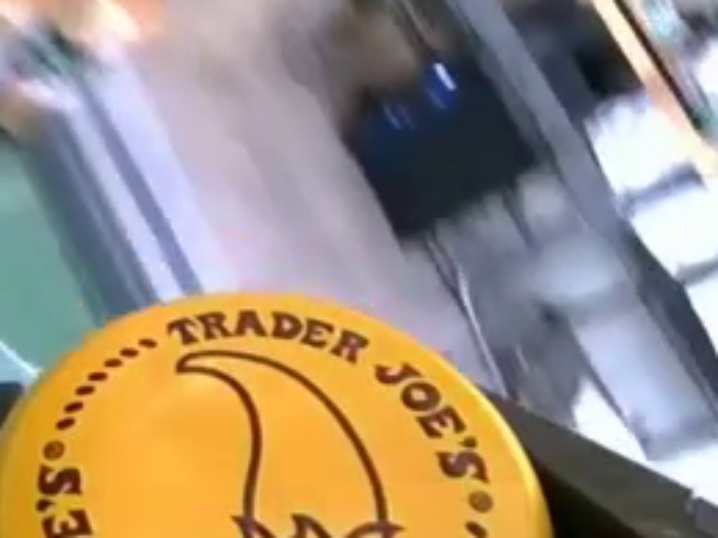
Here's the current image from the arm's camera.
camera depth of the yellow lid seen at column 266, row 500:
7.4 centimetres.
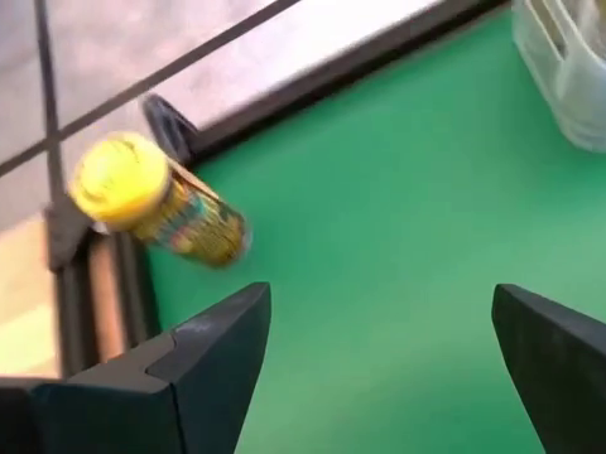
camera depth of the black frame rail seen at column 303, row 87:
31.4 centimetres.
